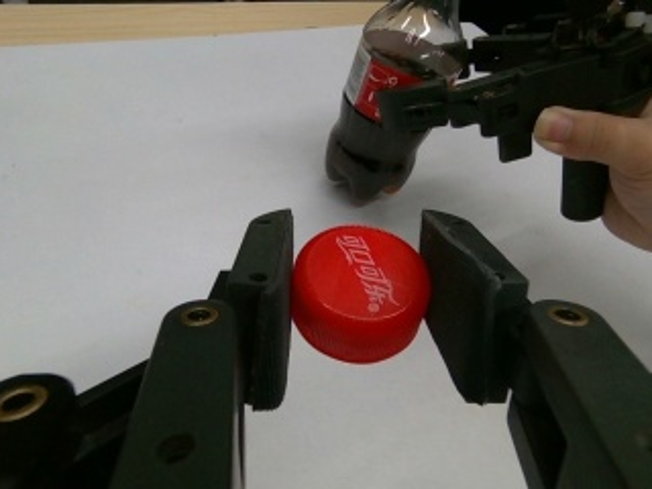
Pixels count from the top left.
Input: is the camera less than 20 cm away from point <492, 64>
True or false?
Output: False
